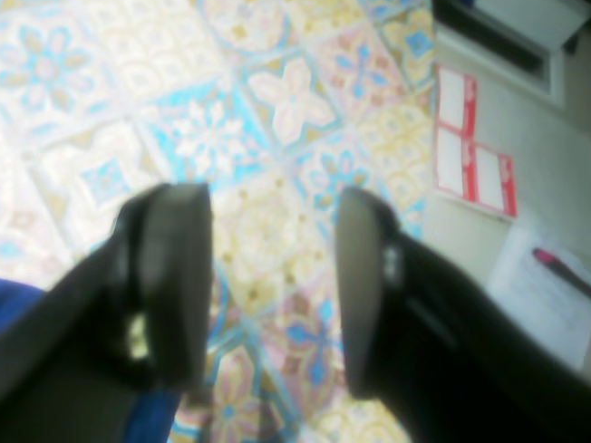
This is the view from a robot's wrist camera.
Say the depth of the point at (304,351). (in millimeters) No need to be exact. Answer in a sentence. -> I'd estimate 363 millimeters.
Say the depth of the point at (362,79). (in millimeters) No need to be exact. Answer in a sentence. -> I'd estimate 481 millimeters.
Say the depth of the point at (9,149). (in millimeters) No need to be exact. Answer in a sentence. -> I'd estimate 310 millimeters.
